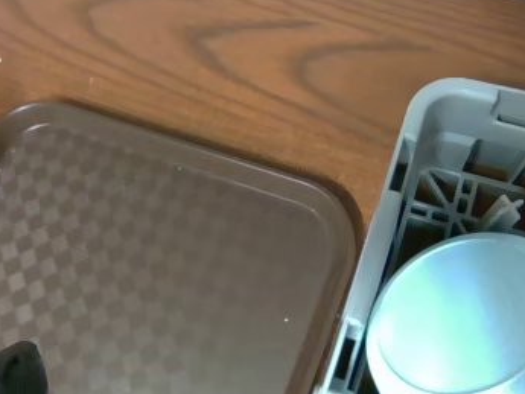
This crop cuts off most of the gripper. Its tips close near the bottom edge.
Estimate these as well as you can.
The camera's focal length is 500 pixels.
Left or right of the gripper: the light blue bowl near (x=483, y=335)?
The answer is right.
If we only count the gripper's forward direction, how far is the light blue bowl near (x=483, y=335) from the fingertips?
The light blue bowl near (x=483, y=335) is 90 millimetres ahead.
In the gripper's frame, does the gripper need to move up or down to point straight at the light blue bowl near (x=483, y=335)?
To aim directly at the light blue bowl near (x=483, y=335), the end effector must shift, in its own frame, down.
